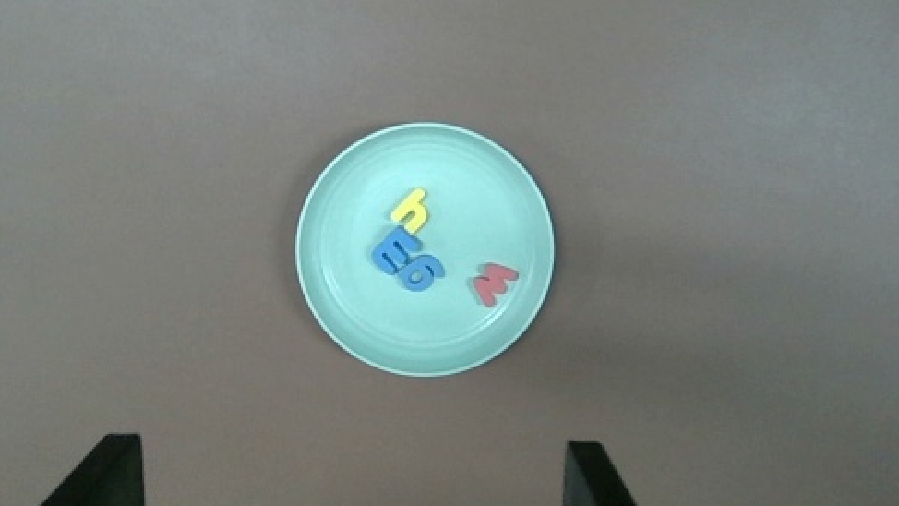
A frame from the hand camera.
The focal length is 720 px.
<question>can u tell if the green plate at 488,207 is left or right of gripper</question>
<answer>right</answer>
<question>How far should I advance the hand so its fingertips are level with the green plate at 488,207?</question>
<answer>~41.1 cm</answer>
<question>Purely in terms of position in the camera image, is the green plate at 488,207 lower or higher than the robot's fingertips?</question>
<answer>higher</answer>
